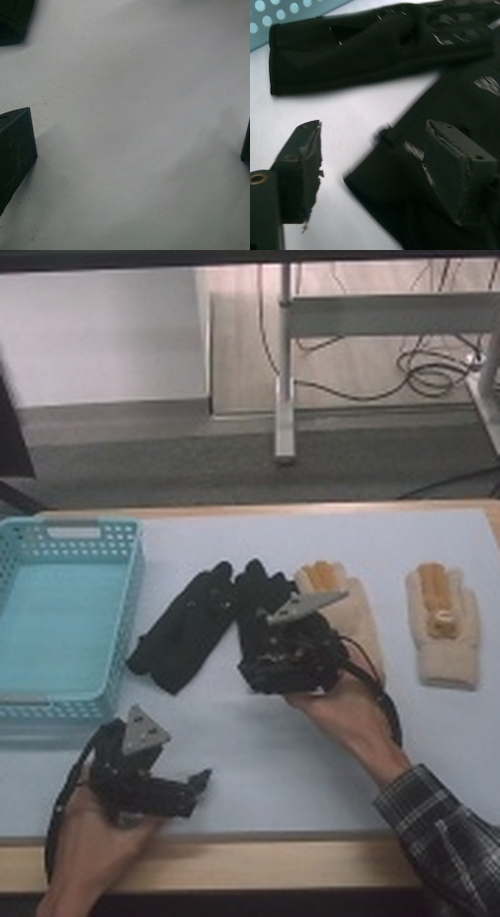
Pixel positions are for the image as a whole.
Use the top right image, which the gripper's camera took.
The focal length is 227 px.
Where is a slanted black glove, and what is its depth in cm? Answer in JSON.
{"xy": [378, 47], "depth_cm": 18.1}
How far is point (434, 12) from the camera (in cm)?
19.0
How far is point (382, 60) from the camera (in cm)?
18.2
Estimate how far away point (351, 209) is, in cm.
13.9
